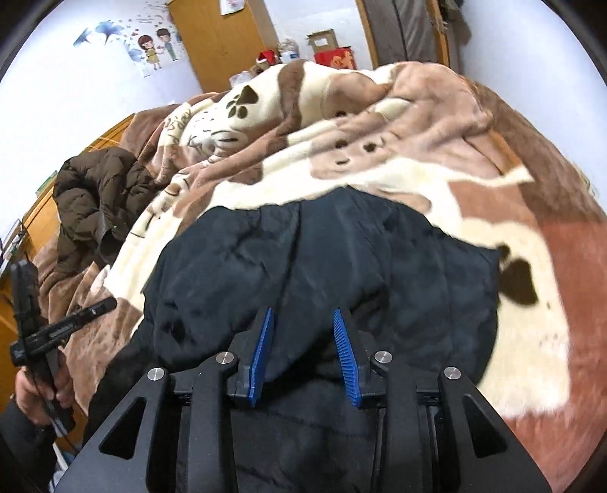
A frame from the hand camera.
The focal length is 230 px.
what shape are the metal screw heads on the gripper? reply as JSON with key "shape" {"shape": "round"}
By what amount is the surface at column 481, row 140 deeper than the surface at column 272, row 219 (metres)? It's 0.109 metres deeper.
In this picture, how far from the camera is the black jacket at column 315, row 261 (metres)? It's roughly 0.236 metres from the lens.
Compute the depth of the surface at column 302, row 295 in camera coordinates. (Unit: metres) It's roughly 0.220 metres from the lens.
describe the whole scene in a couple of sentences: It's a bedroom seen from a gripper's camera, with dark clothing spread on a rumpled patterned blanket and a puffy dark brown jacket off to the left. A hand at the left edge holds another black device, and behind the bed there's wooden furniture and a pale wall with cartoon stickers.
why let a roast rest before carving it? Resting lets the juices settle back into the meat, so less runs out when you cut it.
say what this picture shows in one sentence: A gripper with two jaws is held over a dark garment lying on a bed covered with a brown and cream blanket.
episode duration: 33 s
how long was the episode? The episode lasted 33 s.
